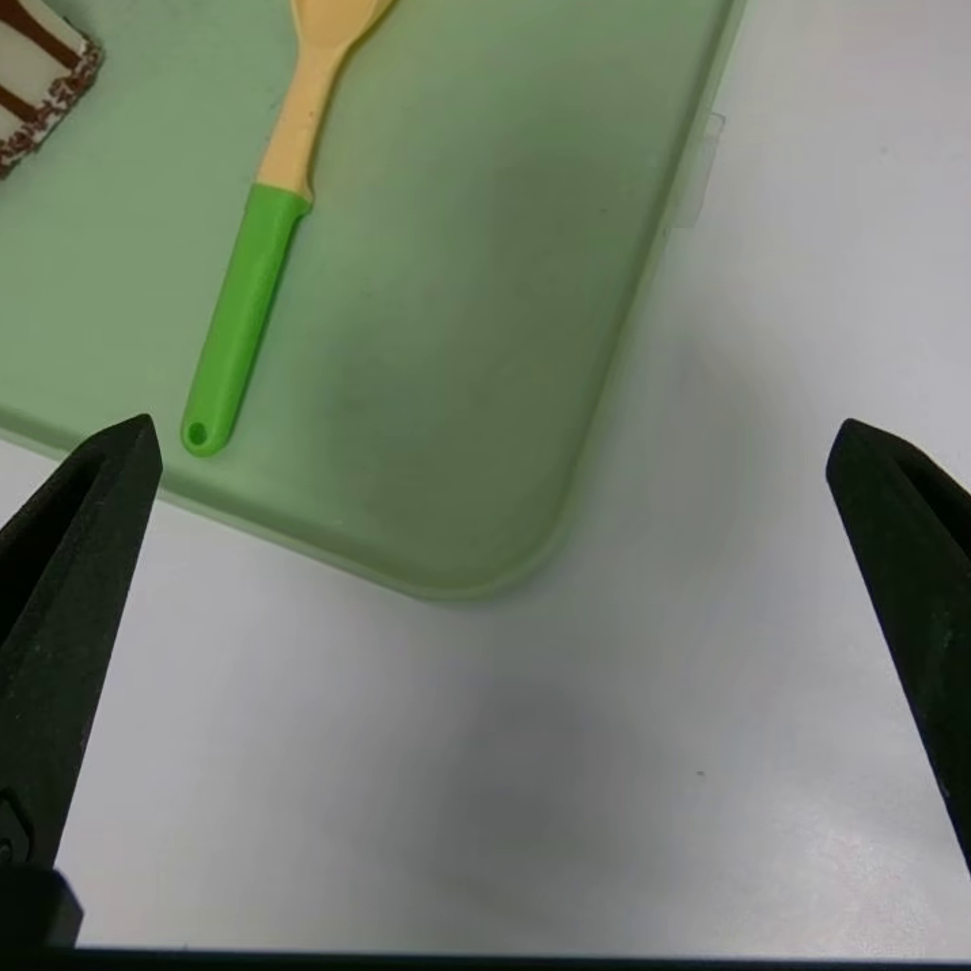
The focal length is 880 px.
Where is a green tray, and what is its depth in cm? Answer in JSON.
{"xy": [11, 307], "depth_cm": 28.1}
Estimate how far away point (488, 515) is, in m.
0.232
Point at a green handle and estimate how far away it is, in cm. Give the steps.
Position in the image: (277, 205)
Opposite edges: (192, 452), (283, 189)
Span in pixels = √((283 − 192)² + (452 − 189)²) = 278 px
Actual span ≈ 7.7 cm
Depth = focal length × actual span / span in pixels = 880 × 7.7 / 278 = 24.4 cm
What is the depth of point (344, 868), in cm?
23.6
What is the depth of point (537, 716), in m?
0.225
